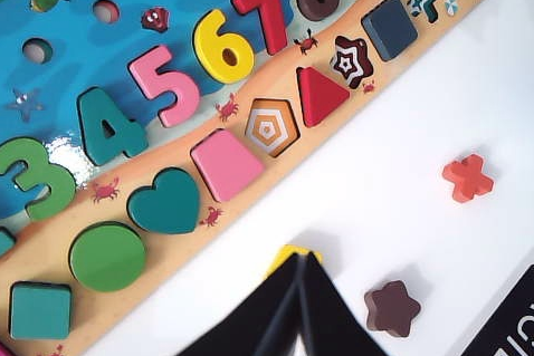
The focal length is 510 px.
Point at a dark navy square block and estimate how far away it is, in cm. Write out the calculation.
Location: (390, 28)
Edges: (377, 6), (403, 50)
Apparent size = √((403 - 377)² + (50 - 6)²) = 51 px
Actual size ≈ 3.3 cm
Depth = focal length · actual size / apparent size = 510 · 3.3 / 51 = 33.0 cm
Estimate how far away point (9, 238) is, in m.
0.225
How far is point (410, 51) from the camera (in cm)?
35.1
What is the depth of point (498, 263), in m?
0.341
